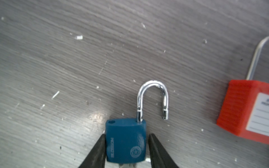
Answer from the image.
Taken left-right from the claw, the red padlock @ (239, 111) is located 9.5 cm to the right.
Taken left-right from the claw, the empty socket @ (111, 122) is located 1.5 cm to the left.
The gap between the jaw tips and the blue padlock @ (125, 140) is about 1.4 cm.
